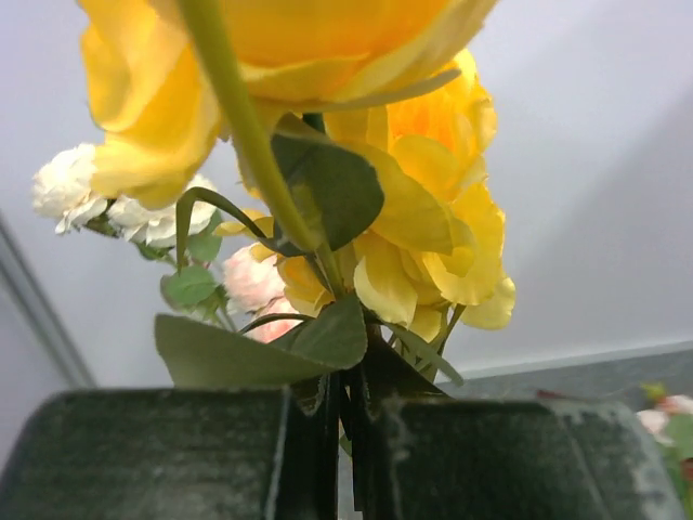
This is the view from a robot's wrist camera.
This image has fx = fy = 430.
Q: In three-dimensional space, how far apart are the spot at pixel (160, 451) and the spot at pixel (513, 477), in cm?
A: 2.6 centimetres
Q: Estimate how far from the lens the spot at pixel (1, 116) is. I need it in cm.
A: 47.7 centimetres
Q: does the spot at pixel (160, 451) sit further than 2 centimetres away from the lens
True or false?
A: true
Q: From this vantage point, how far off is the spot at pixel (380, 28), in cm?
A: 6.9 centimetres
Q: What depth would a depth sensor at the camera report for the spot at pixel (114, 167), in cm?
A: 8.5 centimetres
